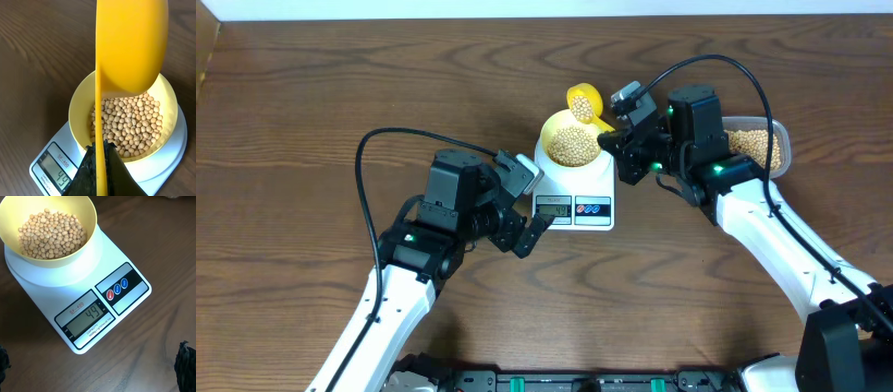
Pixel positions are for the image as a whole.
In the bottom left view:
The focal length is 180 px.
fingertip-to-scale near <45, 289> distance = 16.8 cm.
